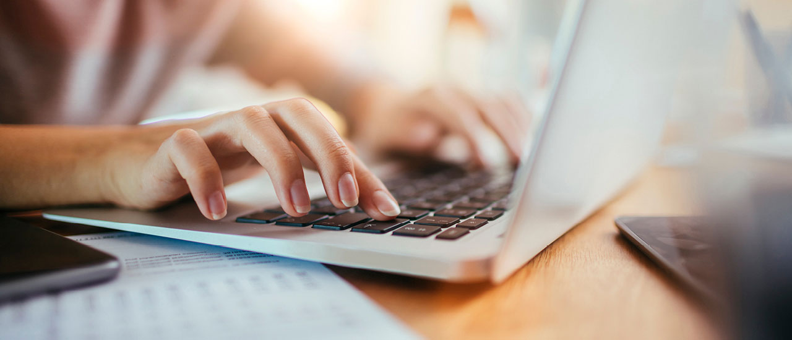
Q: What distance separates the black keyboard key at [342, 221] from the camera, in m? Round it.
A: 0.20
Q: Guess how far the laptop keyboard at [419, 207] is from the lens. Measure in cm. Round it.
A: 24
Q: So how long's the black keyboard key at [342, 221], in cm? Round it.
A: 2
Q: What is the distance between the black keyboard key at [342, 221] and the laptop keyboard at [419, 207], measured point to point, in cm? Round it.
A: 4
